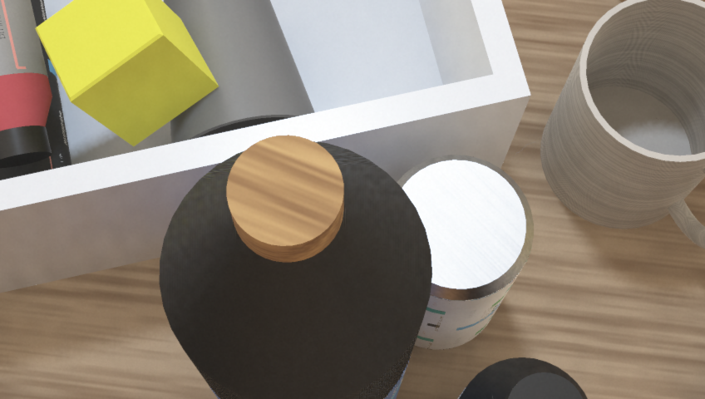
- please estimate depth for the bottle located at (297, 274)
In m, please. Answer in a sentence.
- From where the picture was taken, the bottle located at (297, 274) is about 0.305 m away.
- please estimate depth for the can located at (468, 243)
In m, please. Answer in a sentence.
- From where the picture was taken, the can located at (468, 243) is about 0.479 m away.
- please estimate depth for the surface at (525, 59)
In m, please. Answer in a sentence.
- From where the picture was taken, the surface at (525, 59) is about 0.640 m away.
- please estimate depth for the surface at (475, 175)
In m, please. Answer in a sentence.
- From where the picture was taken, the surface at (475, 175) is about 0.488 m away.
